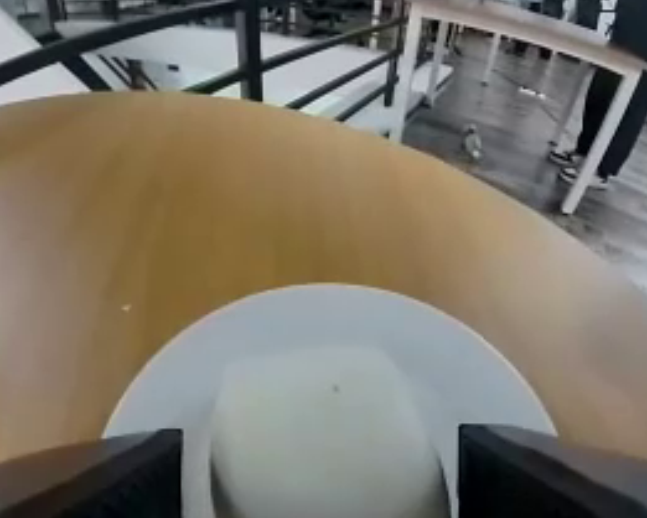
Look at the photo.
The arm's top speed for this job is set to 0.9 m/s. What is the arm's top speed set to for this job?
0.9 m/s
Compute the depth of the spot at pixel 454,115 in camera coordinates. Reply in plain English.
Estimated at 2496mm.
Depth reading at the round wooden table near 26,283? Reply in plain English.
154mm or so.
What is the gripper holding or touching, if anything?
A pale, rounded block sits between the gripper's jaws, but it isn't clear whether they are touching it.
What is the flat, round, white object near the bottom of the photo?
A white plate
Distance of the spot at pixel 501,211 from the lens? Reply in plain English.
Looks like 222mm.
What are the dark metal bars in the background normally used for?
They form a railing, which is normally used to keep people from falling over an edge.
